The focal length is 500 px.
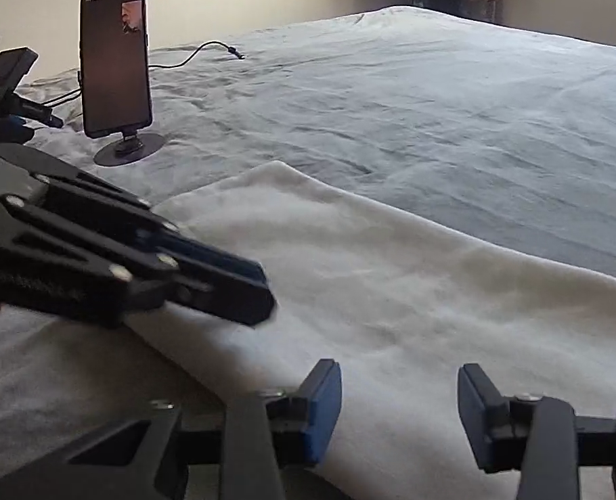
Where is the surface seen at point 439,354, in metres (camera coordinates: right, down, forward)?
(0.055, 0.045, 0.206)

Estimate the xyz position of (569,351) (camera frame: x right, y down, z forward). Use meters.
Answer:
(0.112, 0.045, 0.194)

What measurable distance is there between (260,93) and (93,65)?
27.3cm

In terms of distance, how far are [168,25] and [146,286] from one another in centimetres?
196.7

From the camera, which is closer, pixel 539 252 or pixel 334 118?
pixel 539 252

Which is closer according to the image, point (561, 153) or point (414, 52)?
point (561, 153)

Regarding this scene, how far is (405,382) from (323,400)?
0.090 m

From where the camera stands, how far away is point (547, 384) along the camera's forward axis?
0.180 metres

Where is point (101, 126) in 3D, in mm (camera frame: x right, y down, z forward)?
(-225, -129, 497)

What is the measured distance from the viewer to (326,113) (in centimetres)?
60.2

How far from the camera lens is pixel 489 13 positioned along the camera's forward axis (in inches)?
95.49

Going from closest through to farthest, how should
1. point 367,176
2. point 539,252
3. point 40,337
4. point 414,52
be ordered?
point 40,337
point 539,252
point 367,176
point 414,52

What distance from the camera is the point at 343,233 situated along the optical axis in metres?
0.289

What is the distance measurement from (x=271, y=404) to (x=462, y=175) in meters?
0.356

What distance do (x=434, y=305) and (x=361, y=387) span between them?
0.224 ft

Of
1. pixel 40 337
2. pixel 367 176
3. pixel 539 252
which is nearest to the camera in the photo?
pixel 40 337

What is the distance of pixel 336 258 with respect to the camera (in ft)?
0.894

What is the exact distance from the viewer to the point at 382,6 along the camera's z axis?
262.4 cm

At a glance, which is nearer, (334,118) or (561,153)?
(561,153)

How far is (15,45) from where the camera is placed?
1424mm

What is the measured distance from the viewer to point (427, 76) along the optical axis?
0.773 m

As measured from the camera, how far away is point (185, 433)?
0.297 feet

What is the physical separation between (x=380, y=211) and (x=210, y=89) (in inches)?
22.11
